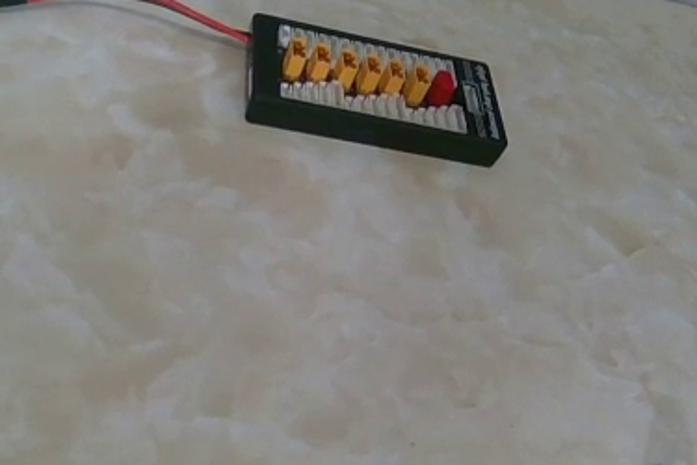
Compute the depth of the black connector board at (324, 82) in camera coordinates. 15.2 in.
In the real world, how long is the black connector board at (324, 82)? 5.6 in.
